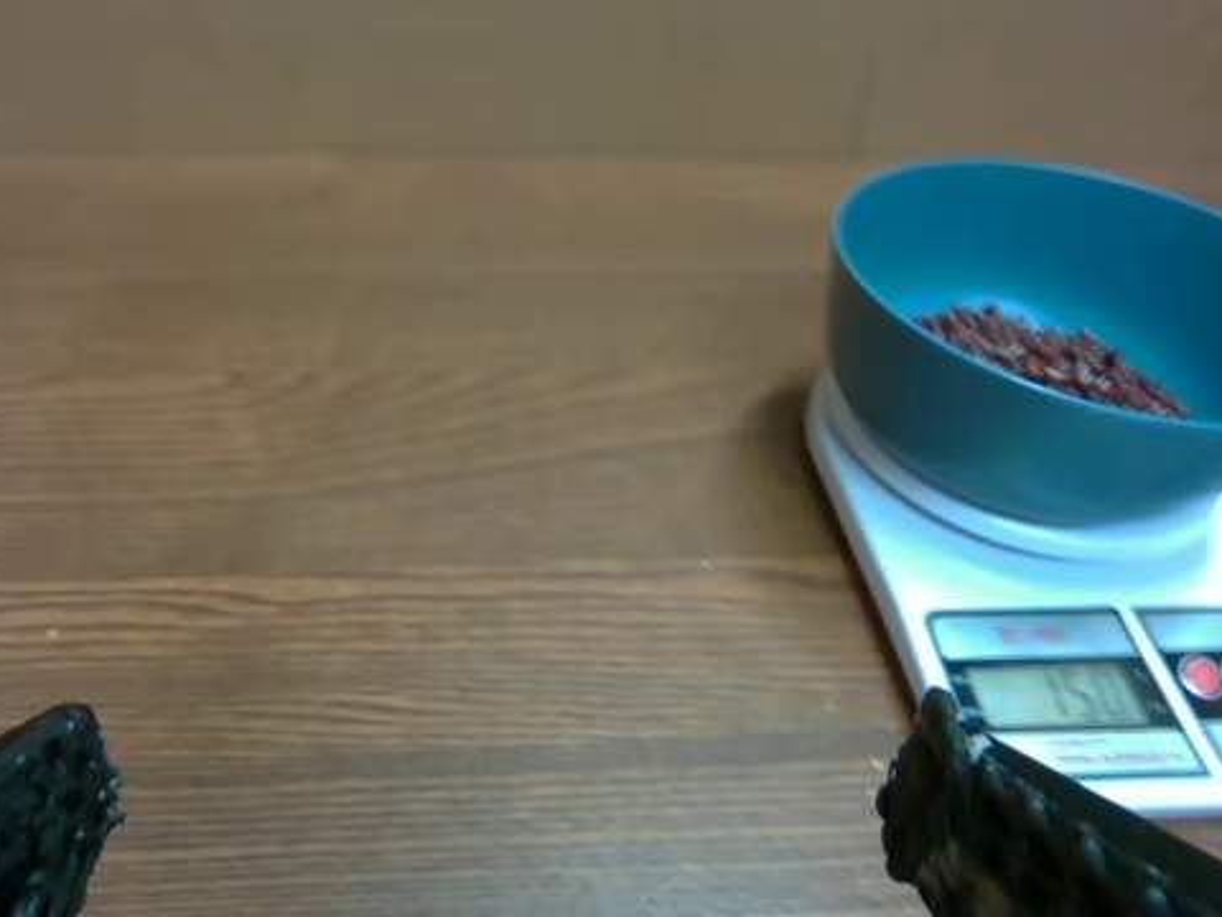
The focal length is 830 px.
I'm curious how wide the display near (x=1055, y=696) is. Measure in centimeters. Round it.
2
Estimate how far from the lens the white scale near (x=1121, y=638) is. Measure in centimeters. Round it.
27
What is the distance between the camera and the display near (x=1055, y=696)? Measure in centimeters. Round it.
26
